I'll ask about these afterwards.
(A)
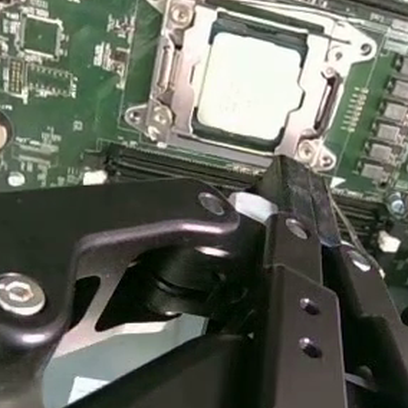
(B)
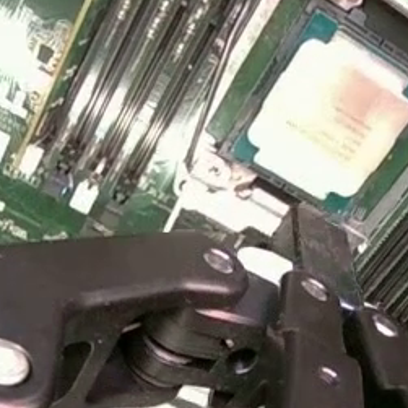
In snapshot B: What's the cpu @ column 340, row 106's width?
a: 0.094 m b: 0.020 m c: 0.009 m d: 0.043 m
d
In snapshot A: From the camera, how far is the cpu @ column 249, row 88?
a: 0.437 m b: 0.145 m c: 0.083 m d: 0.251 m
d
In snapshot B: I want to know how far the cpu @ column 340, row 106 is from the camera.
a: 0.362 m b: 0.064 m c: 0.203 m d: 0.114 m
c
